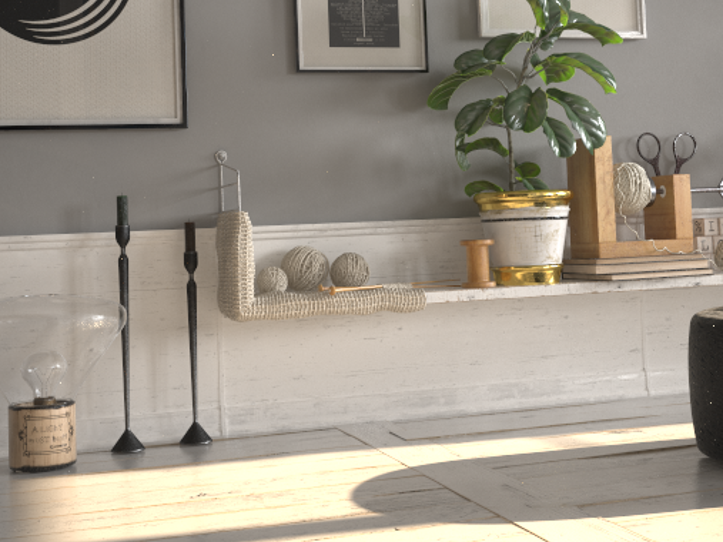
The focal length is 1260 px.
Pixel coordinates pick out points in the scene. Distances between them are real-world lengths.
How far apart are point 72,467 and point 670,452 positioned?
59.4 inches

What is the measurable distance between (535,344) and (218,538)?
1.74m

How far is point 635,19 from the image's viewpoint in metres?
4.05

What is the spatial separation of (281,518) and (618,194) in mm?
1658

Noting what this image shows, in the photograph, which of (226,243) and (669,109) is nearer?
(226,243)

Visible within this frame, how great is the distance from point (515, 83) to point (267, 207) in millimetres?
892

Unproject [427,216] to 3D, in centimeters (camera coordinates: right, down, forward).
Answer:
(20, -17, 389)

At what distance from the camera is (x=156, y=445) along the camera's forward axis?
3.60m

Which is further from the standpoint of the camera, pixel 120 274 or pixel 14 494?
pixel 120 274

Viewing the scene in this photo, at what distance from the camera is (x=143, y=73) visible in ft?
11.9

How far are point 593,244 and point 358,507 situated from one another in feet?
4.70

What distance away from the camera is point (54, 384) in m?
3.25

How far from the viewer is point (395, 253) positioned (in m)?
3.86

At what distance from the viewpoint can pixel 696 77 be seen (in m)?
4.14

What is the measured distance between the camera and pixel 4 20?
11.5 ft

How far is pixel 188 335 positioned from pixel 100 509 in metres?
0.96

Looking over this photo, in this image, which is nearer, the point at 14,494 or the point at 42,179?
the point at 14,494

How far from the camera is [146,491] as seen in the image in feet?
9.74

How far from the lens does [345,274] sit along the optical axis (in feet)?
12.0

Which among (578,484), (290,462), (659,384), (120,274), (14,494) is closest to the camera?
(578,484)

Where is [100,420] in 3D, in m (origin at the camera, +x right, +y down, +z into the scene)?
(-0.72, 0.41, 3.63)

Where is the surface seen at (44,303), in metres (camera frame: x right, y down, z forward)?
(-0.78, 0.07, 3.21)

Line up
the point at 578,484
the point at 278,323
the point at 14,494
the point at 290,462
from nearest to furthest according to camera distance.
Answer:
1. the point at 578,484
2. the point at 14,494
3. the point at 290,462
4. the point at 278,323
